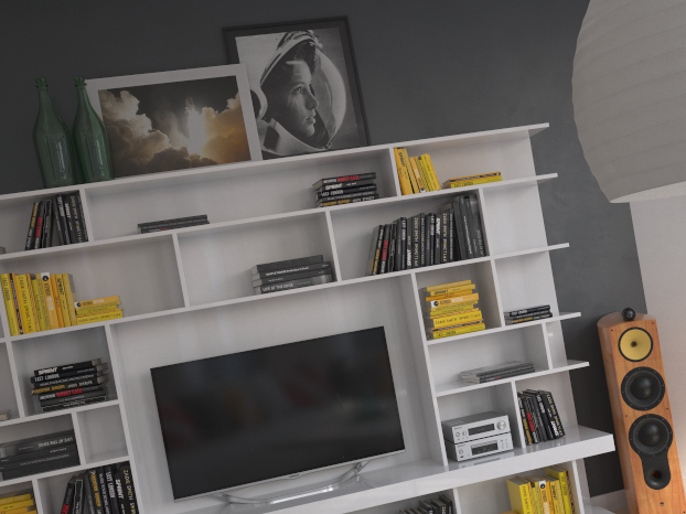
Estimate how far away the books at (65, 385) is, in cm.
436.4
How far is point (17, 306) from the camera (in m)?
4.300
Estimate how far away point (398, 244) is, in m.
4.697
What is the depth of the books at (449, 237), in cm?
482.4
